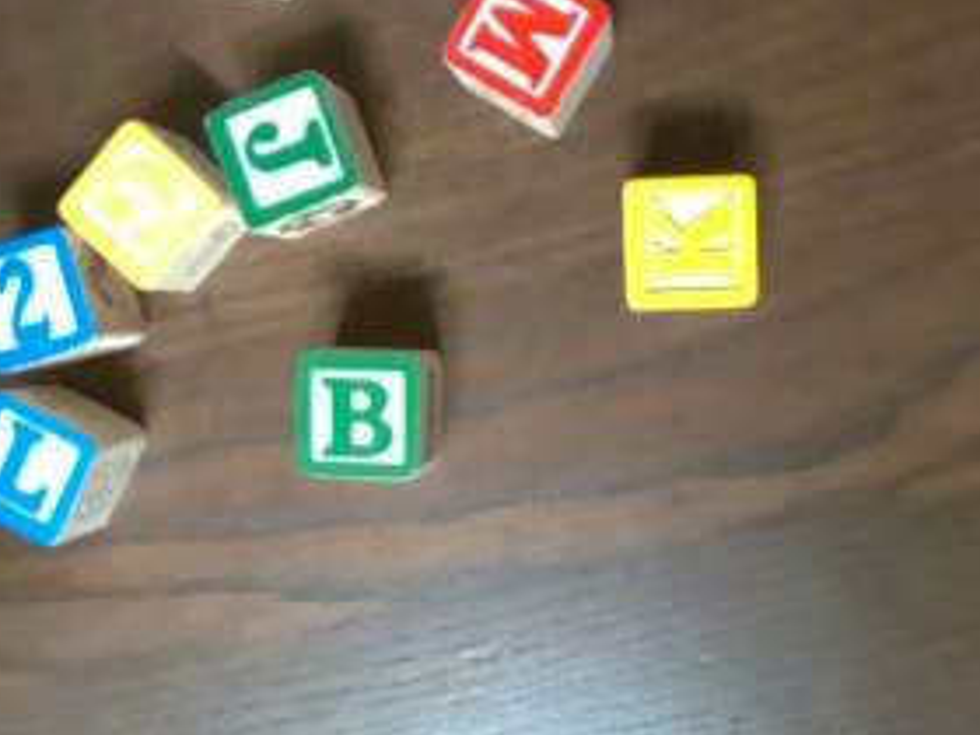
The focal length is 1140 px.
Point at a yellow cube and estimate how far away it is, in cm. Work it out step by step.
Location: (152, 208)
Edge pixels: (114, 263), (203, 155)
Size in pixels = √((203 - 114)² + (263 - 155)²) = 140 px
True size ≈ 3.4 cm
Distance = focal length · true size / size in pixels = 1140 · 3.4 / 140 = 27.7 cm
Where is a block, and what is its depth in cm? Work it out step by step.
Location: (533, 40)
Edge pixels: (470, 6), (593, 79)
Size in pixels = √((593 - 470)² + (79 - 6)²) = 143 px
True size ≈ 3.3 cm
Distance = focal length · true size / size in pixels = 1140 · 3.3 / 143 = 26.3 cm
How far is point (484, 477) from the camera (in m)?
0.305
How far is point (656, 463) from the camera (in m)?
0.301
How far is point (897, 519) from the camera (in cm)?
29.7
